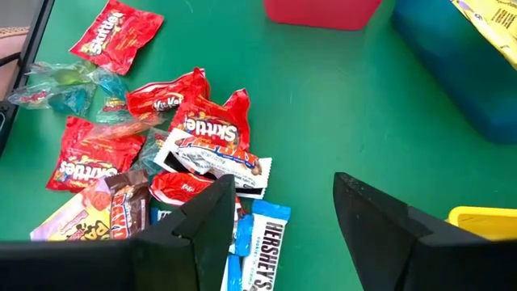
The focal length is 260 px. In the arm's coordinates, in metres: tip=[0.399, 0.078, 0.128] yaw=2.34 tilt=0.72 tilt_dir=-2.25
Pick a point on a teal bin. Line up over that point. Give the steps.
Teal bin: at (471, 69)
Spot straight below the gripper: (285, 216)
Offset right in the image ≈ 0.154 m
Offset up in the image ≈ 0.111 m
Image right, in the arm's axes = (cos(yaw), sin(yaw)) = (cos(2.34), sin(2.34)) = (-0.696, 0.718)
Image up, in the arm's axes = (-sin(yaw), cos(yaw)) = (-0.718, -0.696)
Move = offset right × image right + offset up × image up = 0.154 × (-0.696, 0.718) + 0.111 × (-0.718, -0.696) = (-0.187, 0.033) m
New position = tip + move = (0.399, 0.078) + (-0.187, 0.033) = (0.212, 0.111) m
Distance to move = √((-0.187)² + 0.033²) = 0.190 m
Lined up before the move (within 0.02 m)? 0.190 ≥ 0.02, so no
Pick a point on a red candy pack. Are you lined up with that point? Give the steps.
Red candy pack: at (214, 122)
Spot straight below the gripper: (285, 216)
Offset right in the image ≈ -0.061 m
Offset up in the image ≈ 0.082 m
Image right, in the arm's axes = (cos(yaw), sin(yaw)) = (cos(2.34), sin(2.34)) = (-0.696, 0.718)
Image up, in the arm's axes = (-sin(yaw), cos(yaw)) = (-0.718, -0.696)
Move = offset right × image right + offset up × image up = -0.061 × (-0.696, 0.718) + 0.082 × (-0.718, -0.696) = (-0.016, -0.101) m
New position = tip + move = (0.399, 0.078) + (-0.016, -0.101) = (0.383, -0.023) m
Distance to move = √((-0.016)² + (-0.101)²) = 0.102 m
Lined up (within 0.02 m)? 0.102 ≥ 0.02, so no
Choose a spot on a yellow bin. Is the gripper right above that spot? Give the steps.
Yellow bin: at (487, 221)
Spot straight below the gripper: (285, 216)
Offset right in the image ≈ 0.135 m
Offset up in the image ≈ -0.008 m
Image right, in the arm's axes = (cos(yaw), sin(yaw)) = (cos(2.34), sin(2.34)) = (-0.696, 0.718)
Image up, in the arm's axes = (-sin(yaw), cos(yaw)) = (-0.718, -0.696)
Move = offset right × image right + offset up × image up = 0.135 × (-0.696, 0.718) + (-0.008) × (-0.718, -0.696) = (-0.088, 0.102) m
New position = tip + move = (0.399, 0.078) + (-0.088, 0.102) = (0.311, 0.180) m
Distance to move = √((-0.088)² + 0.102²) = 0.135 m
Lined up (within 0.02 m)? 0.135 ≥ 0.02, so no
